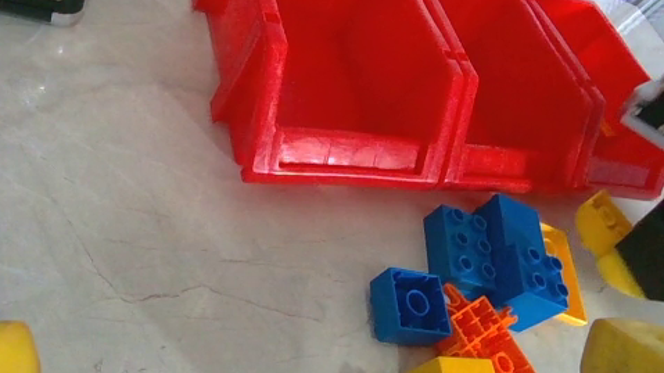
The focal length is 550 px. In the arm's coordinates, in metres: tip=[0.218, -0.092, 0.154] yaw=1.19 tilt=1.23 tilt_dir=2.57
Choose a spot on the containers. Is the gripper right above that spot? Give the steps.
Containers: pixel (423, 74)
Where the gripper would land: below the image
Gap right in the image ≈ 0.118 m
Gap up in the image ≈ 0.210 m
Image right, in the arm's axes = (cos(yaw), sin(yaw)) = (cos(1.19), sin(1.19)) = (0.372, 0.928)
Image up, in the arm's axes = (-sin(yaw), cos(yaw)) = (-0.928, 0.372)
Move = gap right × image right + gap up × image up = 0.118 × (0.372, 0.928) + 0.210 × (-0.928, 0.372) = (-0.151, 0.188) m
Goal = tip + move = (0.218, -0.092) + (-0.151, 0.188) = (0.067, 0.096) m
Length of the move = √((-0.151)² + 0.188²) = 0.241 m
Lined up (within 0.02 m)? 0.241 ≥ 0.02, so no
